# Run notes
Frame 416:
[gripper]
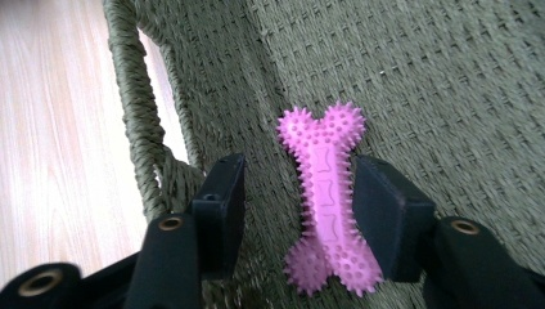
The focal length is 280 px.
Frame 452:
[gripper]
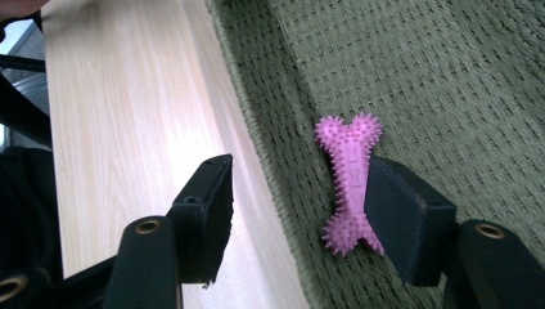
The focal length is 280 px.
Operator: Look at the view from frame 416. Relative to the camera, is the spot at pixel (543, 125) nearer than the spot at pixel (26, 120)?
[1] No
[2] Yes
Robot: 2
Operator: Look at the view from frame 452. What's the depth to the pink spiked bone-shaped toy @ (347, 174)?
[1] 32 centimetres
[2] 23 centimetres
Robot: 2
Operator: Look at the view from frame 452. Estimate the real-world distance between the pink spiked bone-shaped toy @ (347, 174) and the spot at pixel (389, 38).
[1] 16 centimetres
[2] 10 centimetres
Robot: 1
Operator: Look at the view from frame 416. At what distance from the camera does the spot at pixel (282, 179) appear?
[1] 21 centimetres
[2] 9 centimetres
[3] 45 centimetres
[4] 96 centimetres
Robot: 1
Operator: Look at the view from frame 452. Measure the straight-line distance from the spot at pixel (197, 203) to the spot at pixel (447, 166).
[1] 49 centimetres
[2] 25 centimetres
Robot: 2
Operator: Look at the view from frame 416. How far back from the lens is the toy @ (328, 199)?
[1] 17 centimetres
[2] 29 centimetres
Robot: 1
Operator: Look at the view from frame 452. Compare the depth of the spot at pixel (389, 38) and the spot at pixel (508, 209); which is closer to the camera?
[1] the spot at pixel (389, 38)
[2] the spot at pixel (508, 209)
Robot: 2
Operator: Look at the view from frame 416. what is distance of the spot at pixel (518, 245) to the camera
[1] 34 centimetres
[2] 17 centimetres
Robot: 2
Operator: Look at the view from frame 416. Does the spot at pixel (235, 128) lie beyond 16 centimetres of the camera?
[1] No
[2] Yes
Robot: 2
